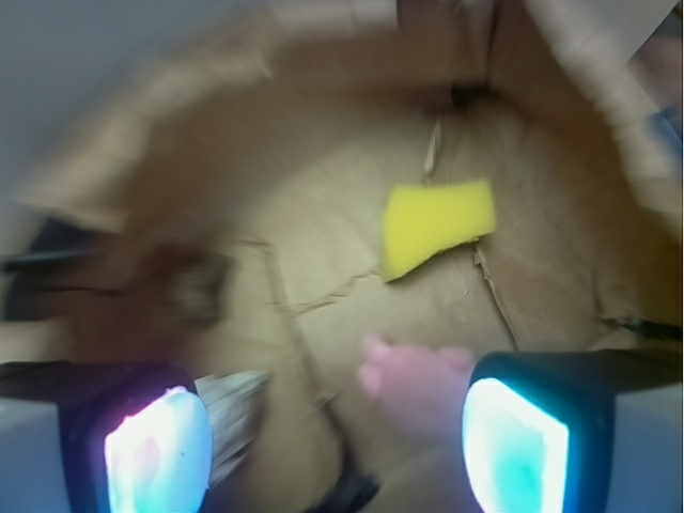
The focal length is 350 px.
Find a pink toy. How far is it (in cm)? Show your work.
Pixel: (419, 384)
Opposite edges: (405, 430), (419, 346)
Size in the image = √((419 − 405)² + (430 − 346)²) = 85 px
Physical size ≈ 4.0 cm
Distance from the camera = focal length × physical size ÷ size in the image = 350 × 4.0 ÷ 85 = 16.5 cm
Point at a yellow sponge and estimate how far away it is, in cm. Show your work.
Pixel: (431, 219)
Opposite edges: (385, 234), (495, 226)
Size in the image = √((495 − 385)² + (234 − 226)²) = 110 px
Physical size ≈ 5.1 cm
Distance from the camera = focal length × physical size ÷ size in the image = 350 × 5.1 ÷ 110 = 16.2 cm
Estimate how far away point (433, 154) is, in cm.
18.8
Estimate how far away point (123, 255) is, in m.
0.187
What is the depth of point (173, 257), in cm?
20.9
